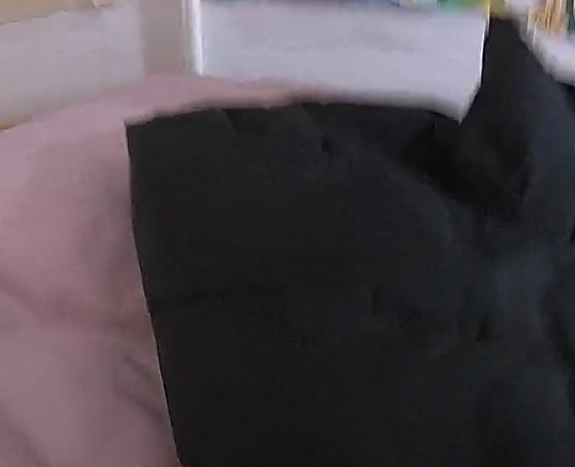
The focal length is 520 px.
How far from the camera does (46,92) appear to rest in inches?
17.89

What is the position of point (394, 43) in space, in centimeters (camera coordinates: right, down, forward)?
(9.6, -17.7, 44.2)

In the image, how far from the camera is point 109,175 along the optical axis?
254 millimetres

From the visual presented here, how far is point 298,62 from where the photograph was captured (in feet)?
1.487

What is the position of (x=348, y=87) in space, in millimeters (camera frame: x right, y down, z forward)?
(57, -138, 467)

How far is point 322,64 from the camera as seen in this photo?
1.492 ft

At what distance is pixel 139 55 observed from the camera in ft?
1.454

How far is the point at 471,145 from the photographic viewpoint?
253 mm

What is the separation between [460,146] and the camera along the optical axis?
255 mm

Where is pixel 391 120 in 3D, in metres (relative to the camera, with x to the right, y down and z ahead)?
(0.053, -0.061, 0.263)

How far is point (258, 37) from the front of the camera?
1.441ft

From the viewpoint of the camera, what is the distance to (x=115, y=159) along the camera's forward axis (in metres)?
0.262
